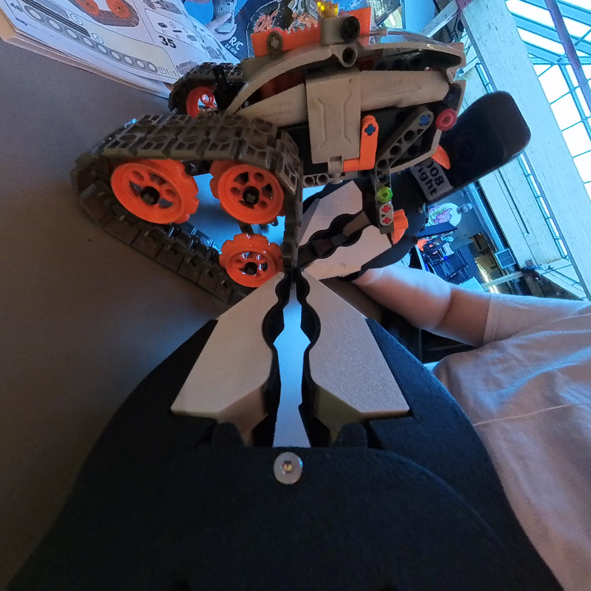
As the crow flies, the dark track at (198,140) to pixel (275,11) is 36.6cm.
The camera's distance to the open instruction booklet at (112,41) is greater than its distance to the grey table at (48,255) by 7.1cm.
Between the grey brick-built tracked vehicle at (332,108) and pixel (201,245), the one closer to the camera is the grey brick-built tracked vehicle at (332,108).
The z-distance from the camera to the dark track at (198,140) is 9.4cm.
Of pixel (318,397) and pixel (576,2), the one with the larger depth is pixel (576,2).
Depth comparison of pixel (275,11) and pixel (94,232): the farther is pixel (275,11).
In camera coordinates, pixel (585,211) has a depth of 446.7cm.
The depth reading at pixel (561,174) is 453.4cm.
